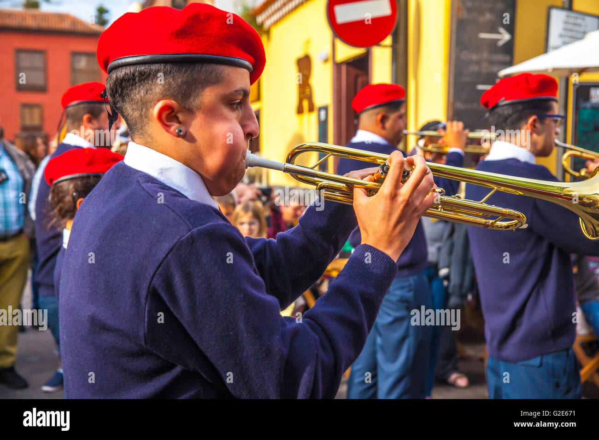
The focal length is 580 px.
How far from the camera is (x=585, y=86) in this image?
5969 millimetres

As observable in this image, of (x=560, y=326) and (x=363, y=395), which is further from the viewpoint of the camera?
(x=363, y=395)

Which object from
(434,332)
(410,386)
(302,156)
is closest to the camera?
(410,386)

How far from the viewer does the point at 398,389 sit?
374cm

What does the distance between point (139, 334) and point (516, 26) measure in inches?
227

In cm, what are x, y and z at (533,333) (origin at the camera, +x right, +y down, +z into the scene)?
(102, 50, 254)

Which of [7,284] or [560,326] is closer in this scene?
[560,326]

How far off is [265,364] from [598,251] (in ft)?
6.32

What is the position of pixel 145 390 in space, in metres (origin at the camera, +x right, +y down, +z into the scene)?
(-0.30, 0.34, 1.15)

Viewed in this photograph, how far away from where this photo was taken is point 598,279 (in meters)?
4.30

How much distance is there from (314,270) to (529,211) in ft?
4.30

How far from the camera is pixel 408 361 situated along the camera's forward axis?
3777 mm

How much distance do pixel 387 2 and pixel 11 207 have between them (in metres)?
4.02

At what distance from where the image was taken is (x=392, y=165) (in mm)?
1344

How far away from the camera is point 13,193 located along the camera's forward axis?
4.92m

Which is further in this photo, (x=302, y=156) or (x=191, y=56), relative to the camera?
(x=302, y=156)

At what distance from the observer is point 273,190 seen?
7.21m

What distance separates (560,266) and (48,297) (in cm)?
327

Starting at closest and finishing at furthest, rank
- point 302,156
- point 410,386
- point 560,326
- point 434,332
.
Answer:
point 560,326 < point 410,386 < point 434,332 < point 302,156

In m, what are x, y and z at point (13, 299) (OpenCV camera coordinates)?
(-2.54, 0.70, 5.17)

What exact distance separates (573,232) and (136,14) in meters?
1.98

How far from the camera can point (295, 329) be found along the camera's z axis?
117 centimetres

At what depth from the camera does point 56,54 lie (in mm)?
35719
